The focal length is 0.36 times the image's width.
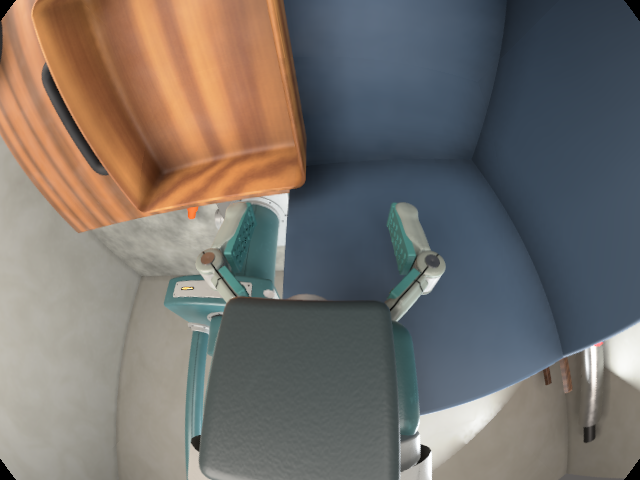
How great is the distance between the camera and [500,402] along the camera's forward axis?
1.11 m

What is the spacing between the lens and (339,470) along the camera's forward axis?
0.02 metres

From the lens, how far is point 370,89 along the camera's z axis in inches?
6.04

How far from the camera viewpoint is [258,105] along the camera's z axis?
0.527 feet

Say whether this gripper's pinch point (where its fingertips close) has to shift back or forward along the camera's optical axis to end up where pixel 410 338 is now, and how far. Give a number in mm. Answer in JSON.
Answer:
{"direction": "back", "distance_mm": 62}

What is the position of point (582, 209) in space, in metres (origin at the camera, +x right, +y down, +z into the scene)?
(0.160, -0.019, 0.076)

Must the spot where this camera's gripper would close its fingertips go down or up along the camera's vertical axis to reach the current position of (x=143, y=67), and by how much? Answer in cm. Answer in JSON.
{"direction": "up", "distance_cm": 12.4}

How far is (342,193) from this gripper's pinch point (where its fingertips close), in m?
0.07

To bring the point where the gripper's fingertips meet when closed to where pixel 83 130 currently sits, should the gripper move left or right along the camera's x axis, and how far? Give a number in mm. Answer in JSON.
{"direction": "left", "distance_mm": 176}

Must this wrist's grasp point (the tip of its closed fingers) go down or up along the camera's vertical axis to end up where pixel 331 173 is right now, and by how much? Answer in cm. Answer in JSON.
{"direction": "up", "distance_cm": 4.5}

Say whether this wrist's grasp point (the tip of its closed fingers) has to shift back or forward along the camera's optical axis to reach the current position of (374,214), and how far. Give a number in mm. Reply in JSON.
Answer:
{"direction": "forward", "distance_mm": 52}

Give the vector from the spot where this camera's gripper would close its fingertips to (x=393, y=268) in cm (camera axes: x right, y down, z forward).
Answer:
(4.6, 3.3, 2.4)

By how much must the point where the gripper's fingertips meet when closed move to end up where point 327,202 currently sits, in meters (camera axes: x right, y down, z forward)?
(0.005, -0.015, 0.064)

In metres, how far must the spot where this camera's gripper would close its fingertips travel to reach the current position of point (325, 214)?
0.06

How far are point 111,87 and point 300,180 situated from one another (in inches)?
7.61

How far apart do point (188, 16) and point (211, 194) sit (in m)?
0.14

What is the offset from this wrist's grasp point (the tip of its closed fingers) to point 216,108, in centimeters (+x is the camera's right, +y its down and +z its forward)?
(-8.5, -9.3, 3.8)

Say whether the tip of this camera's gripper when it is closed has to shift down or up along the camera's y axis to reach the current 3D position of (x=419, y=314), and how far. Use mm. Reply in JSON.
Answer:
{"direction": "down", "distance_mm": 58}

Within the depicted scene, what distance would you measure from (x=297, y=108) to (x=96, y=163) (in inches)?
7.49

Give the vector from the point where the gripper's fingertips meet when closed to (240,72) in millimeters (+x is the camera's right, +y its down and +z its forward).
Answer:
(-60, -110, 17)
